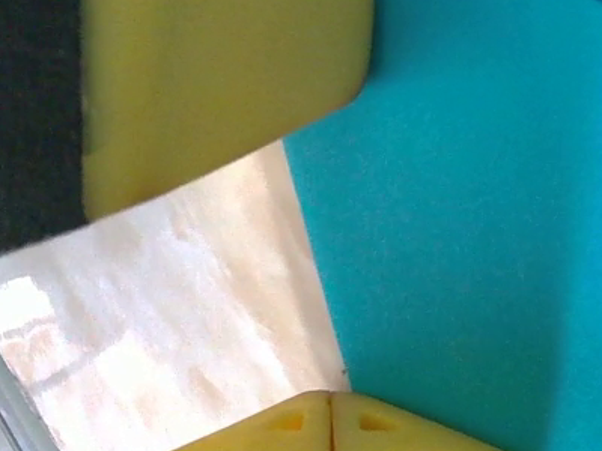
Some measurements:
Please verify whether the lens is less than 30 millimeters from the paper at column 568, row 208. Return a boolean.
False

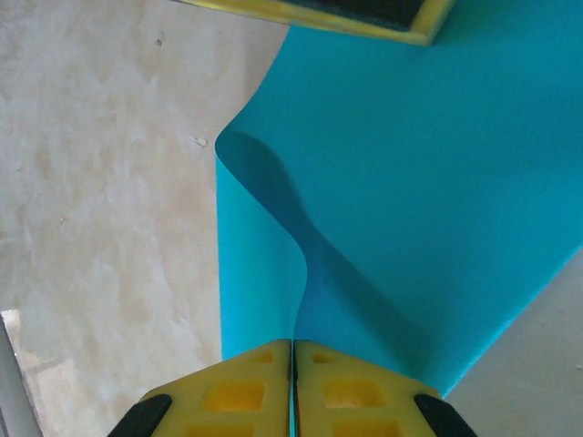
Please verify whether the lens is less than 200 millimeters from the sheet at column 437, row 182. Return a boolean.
True

